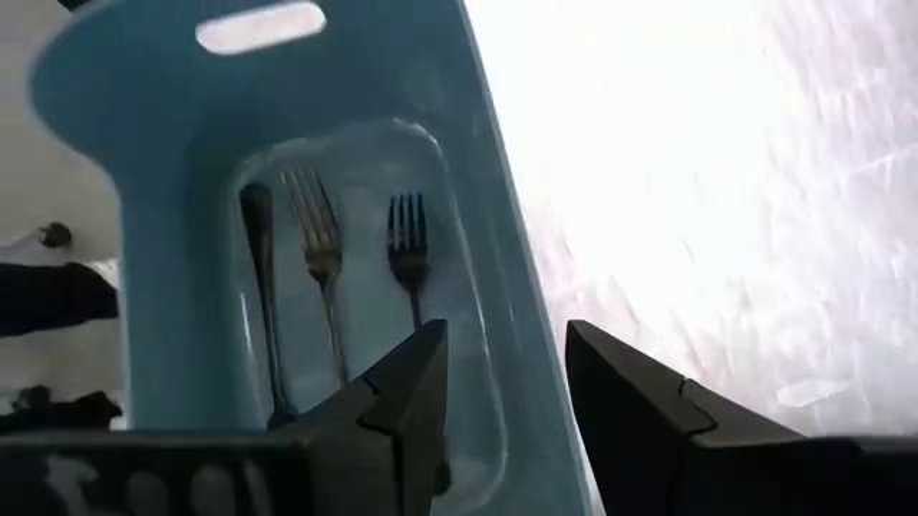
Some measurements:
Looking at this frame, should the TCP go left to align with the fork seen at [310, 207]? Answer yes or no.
yes
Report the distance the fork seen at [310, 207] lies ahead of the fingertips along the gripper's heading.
7.6 inches
